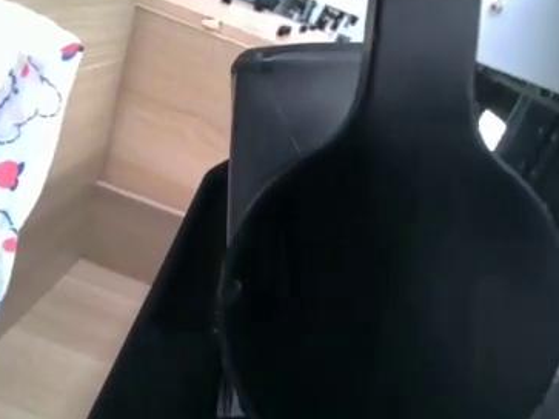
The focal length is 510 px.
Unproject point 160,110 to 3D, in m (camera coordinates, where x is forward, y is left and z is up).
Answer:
(0.734, 0.174, 0.147)

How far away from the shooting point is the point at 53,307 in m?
0.71

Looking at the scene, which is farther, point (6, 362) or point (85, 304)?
point (85, 304)

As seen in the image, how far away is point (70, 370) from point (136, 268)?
0.667 feet

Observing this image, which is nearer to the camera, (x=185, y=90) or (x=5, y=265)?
(x=5, y=265)

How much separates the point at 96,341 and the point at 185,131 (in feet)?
1.05

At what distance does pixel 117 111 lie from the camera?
739 mm

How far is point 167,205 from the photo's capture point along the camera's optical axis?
769 millimetres

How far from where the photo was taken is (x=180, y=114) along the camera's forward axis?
0.73 m

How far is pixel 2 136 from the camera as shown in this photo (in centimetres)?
40.2

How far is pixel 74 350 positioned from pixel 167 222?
0.721 feet

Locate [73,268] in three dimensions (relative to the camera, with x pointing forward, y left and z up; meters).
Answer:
(0.788, 0.325, -0.092)

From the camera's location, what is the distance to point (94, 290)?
0.77m

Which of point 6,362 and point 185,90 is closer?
point 6,362

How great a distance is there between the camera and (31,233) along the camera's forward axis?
626 millimetres

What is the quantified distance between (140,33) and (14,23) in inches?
16.68

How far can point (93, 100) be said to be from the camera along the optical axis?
658 mm

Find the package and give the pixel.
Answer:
(284, 113)
